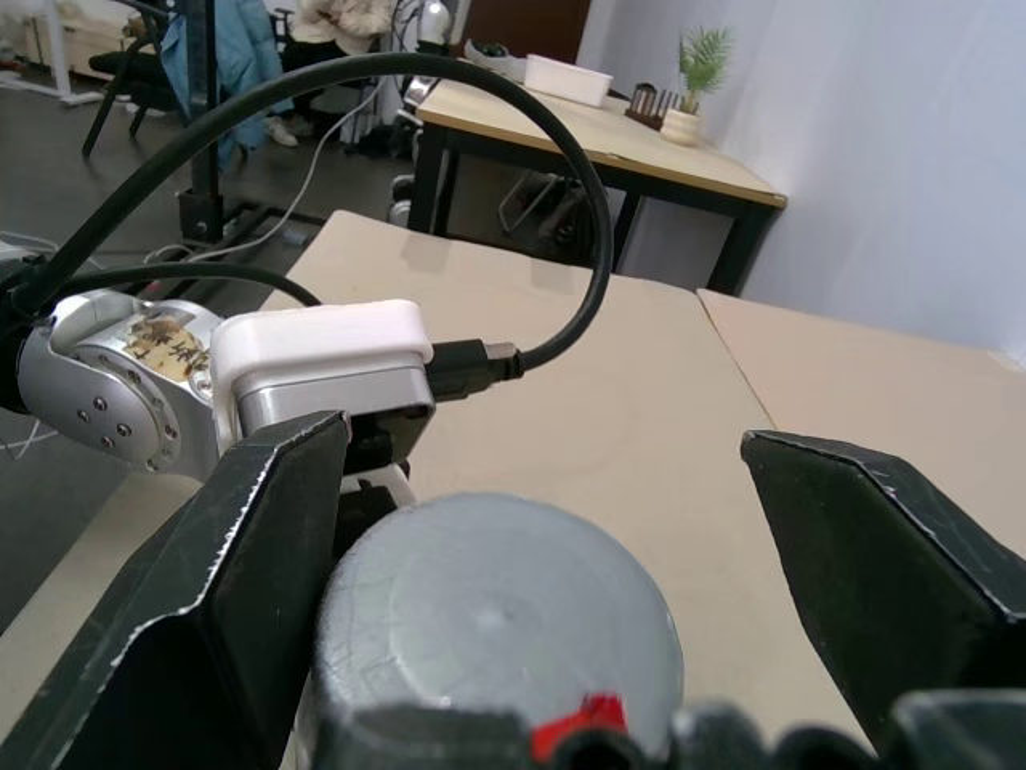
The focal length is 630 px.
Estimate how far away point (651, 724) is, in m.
0.069
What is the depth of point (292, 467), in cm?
7.2
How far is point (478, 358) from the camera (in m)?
0.163
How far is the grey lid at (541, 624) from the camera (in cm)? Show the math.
Real span ≈ 4.4 cm
Opposite edges: (328, 589), (681, 647)
Span in pixels = √((681 - 328)² + (647 - 589)²) = 358 px
Depth = focal length · real span / span in pixels = 630 · 4.4 / 358 = 7.7 cm
